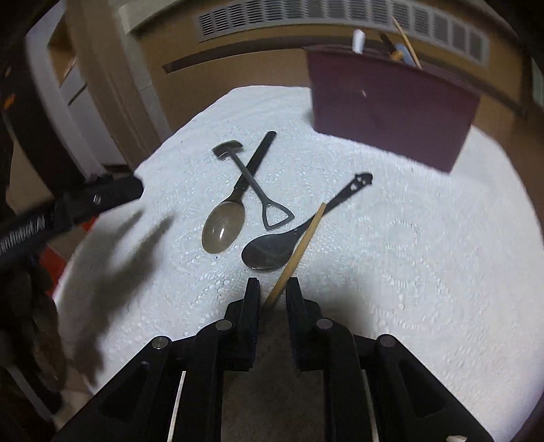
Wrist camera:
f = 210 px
| the point at 142,309 depth estimate | 13.0 cm |
| dist the point at 169,307 to the point at 179,167 | 16.6 cm |
| farther one between the point at 173,191 and the point at 169,307 | the point at 173,191 |
